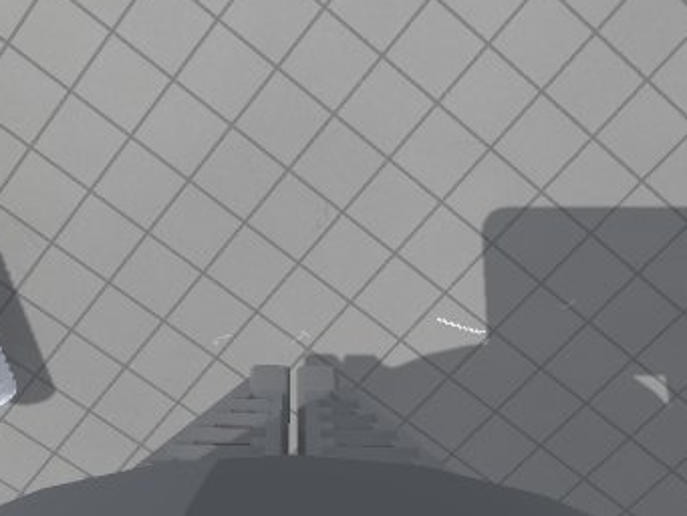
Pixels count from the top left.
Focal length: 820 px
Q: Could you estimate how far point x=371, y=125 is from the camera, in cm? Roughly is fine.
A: About 12 cm.
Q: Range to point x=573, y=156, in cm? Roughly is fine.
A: 13 cm.
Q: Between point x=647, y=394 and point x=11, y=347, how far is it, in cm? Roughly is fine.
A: Close to 11 cm.
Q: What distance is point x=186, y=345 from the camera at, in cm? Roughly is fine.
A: Point x=186, y=345 sits about 14 cm away.
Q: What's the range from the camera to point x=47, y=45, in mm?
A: About 117 mm.
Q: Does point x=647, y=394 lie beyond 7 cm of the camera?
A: yes
